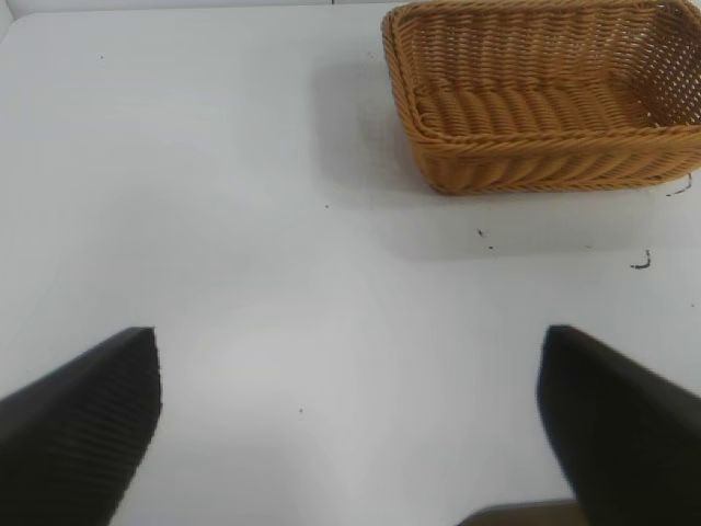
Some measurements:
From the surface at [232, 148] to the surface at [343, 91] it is 13.5 centimeters.
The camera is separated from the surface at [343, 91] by 57.6 centimeters.
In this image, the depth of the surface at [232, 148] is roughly 51.6 centimeters.
